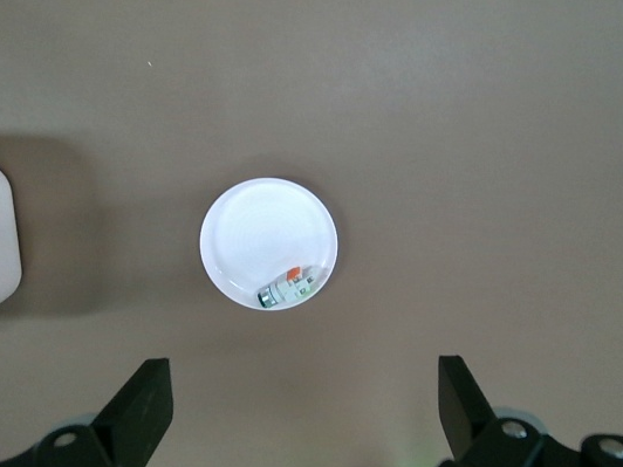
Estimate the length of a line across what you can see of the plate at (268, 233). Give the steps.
True span ≈ 18.3 cm
Opposite edges: (200, 244), (336, 244)
Apparent span = 336 − 200 = 136 px
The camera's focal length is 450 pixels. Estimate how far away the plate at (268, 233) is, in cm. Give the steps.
Distance = focal length × true span / apparent span = 450 × 18.3 / 136 = 60.6 cm
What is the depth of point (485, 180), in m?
0.618
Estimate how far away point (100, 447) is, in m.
0.102
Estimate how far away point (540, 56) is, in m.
0.588
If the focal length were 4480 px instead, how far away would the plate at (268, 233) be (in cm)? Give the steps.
Distance = focal length × true span / apparent span = 4480 × 18.3 / 136 = 602.8 cm
